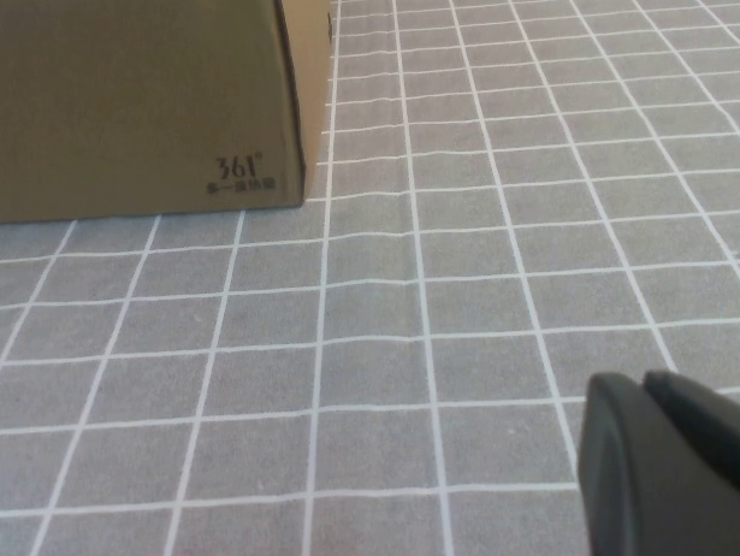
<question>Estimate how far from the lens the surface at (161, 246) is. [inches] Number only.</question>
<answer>15.3</answer>
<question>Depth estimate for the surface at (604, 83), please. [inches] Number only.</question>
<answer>19.5</answer>
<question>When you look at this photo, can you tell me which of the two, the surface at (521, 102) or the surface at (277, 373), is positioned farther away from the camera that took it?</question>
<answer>surface at (521, 102)</answer>
